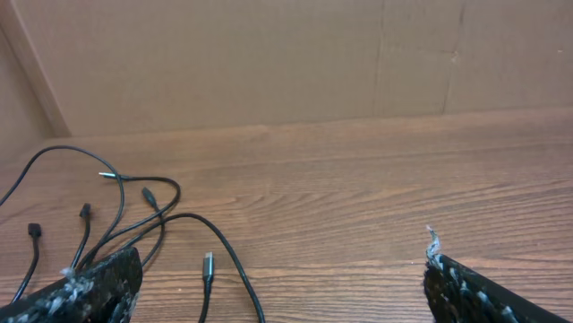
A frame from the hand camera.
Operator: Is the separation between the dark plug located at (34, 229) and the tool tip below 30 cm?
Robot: No.
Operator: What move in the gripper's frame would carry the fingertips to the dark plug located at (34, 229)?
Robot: Left: 32.5 cm / down: 16.8 cm / forward: 22.3 cm.
